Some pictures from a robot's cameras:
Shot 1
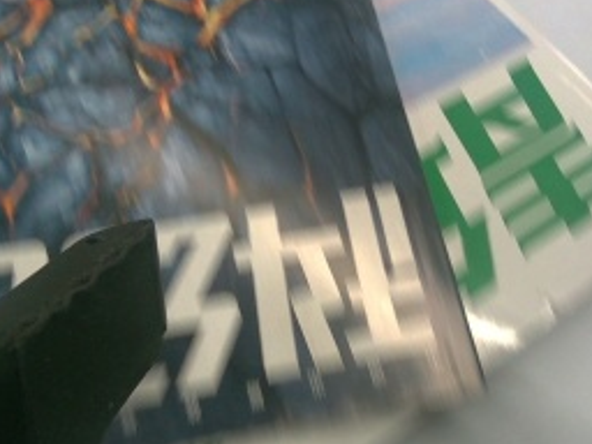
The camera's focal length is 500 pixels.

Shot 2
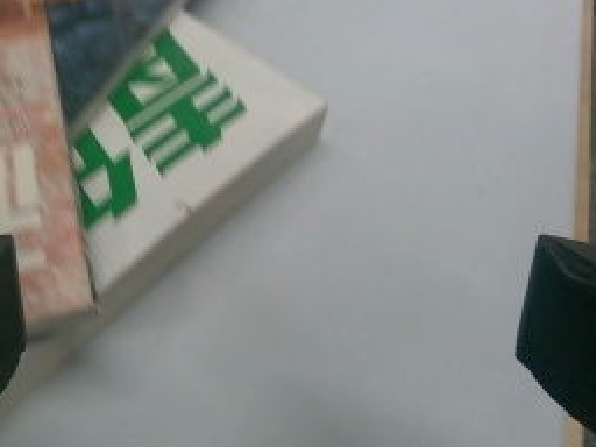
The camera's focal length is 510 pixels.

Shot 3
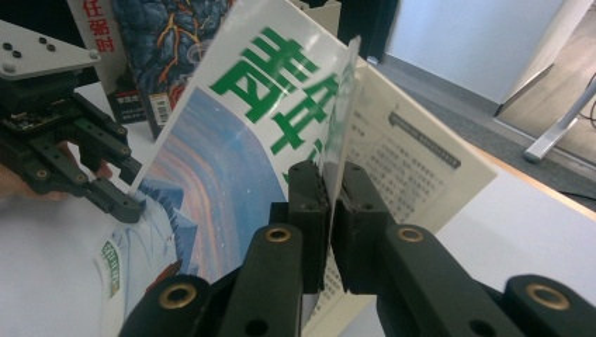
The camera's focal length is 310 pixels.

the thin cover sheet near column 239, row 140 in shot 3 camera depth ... 0.174 m
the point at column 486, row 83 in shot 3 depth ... 1.593 m
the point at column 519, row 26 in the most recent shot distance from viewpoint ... 1.376 m
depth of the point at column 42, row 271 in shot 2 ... 0.114 m
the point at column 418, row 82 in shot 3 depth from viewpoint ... 1.849 m
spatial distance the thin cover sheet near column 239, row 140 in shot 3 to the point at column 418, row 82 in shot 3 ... 1.910 m
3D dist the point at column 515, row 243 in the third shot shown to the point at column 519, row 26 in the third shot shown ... 1.511 m
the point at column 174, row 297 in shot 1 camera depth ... 0.113 m
